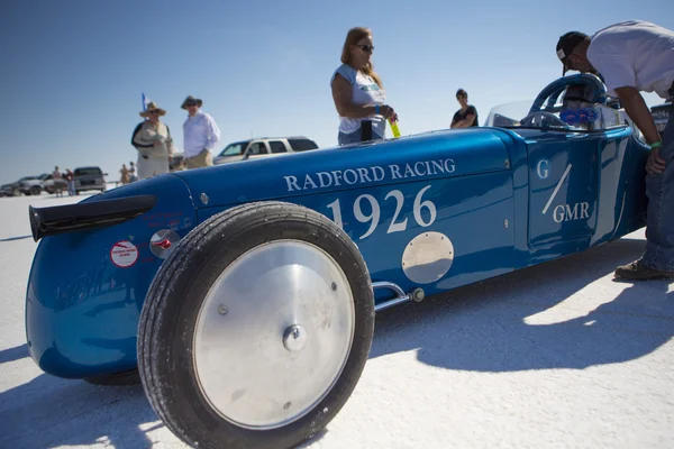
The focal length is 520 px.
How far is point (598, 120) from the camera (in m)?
2.386
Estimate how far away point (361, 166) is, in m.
1.788
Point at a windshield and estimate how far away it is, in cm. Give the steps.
Position in the image: (553, 117)
Edges: (488, 116), (621, 120)
Size in pixels = √((621 - 488)² + (120 - 116)²) = 133 px
Actual size ≈ 61.9 cm
Depth = focal length · actual size / size in pixels = 520 · 61.9 / 133 = 242.0 cm
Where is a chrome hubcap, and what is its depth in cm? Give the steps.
Position in the image: (273, 335)
Edges: (235, 422), (311, 245)
Size in pixels = √((311 - 235)² + (422 - 245)²) = 193 px
Actual size ≈ 46.9 cm
Depth = focal length · actual size / size in pixels = 520 · 46.9 / 193 = 126.4 cm
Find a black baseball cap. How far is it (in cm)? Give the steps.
Position in the image: (568, 46)
Edges: (562, 75), (576, 31)
Size in pixels = √((576 - 562)² + (75 - 31)²) = 46 px
Actual size ≈ 21.9 cm
Depth = focal length · actual size / size in pixels = 520 · 21.9 / 46 = 247.6 cm
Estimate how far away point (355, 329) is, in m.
1.356
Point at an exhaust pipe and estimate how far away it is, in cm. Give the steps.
Position in the image: (87, 214)
Edges: (30, 225), (156, 202)
Size in pixels = √((156 - 30)² + (225 - 202)²) = 128 px
Actual size ≈ 34.6 cm
Depth = focal length · actual size / size in pixels = 520 · 34.6 / 128 = 140.6 cm
